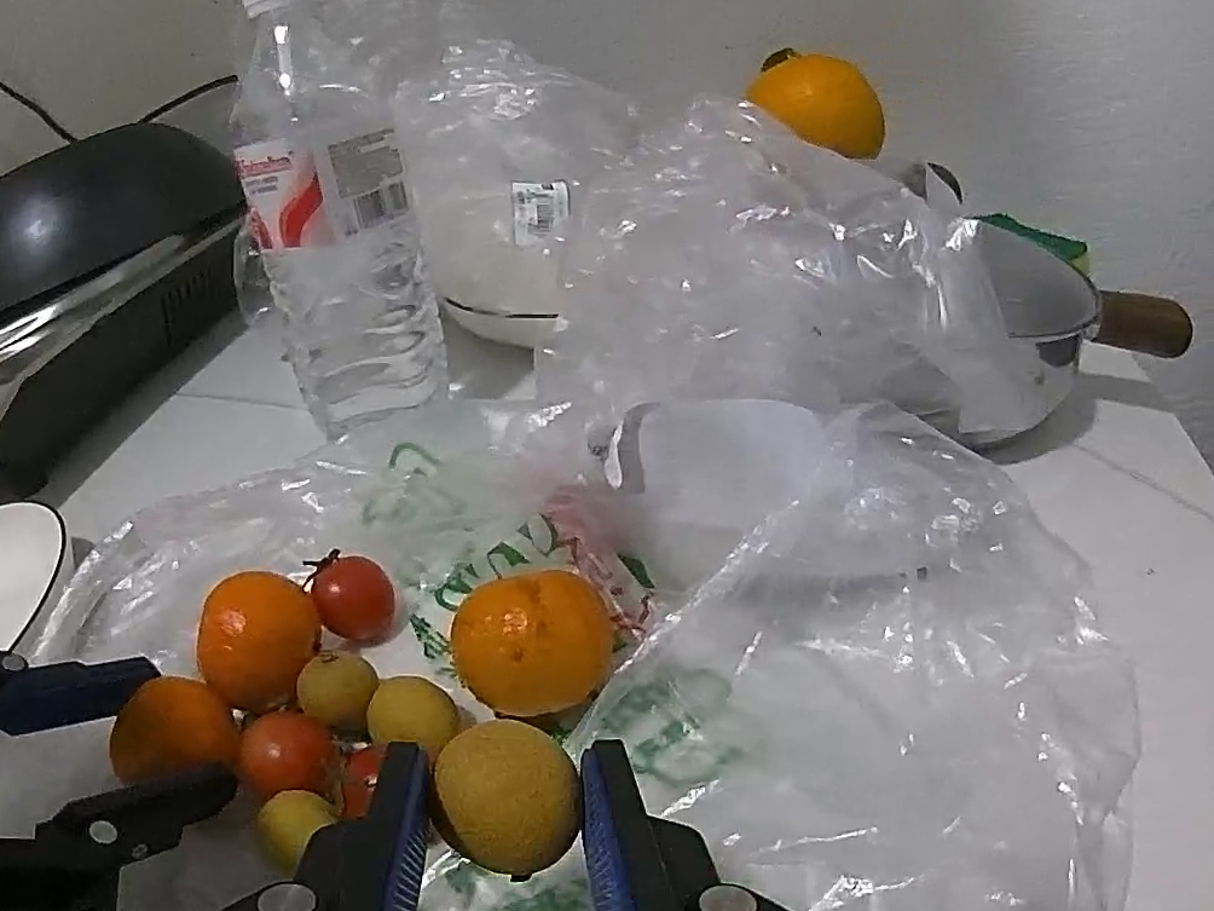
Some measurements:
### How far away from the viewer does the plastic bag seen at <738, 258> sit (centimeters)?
19.0 cm

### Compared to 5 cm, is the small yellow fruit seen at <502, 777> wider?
No

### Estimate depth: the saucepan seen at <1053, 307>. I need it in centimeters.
25.1 cm

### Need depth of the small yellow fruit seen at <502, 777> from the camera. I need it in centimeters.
11.0 cm

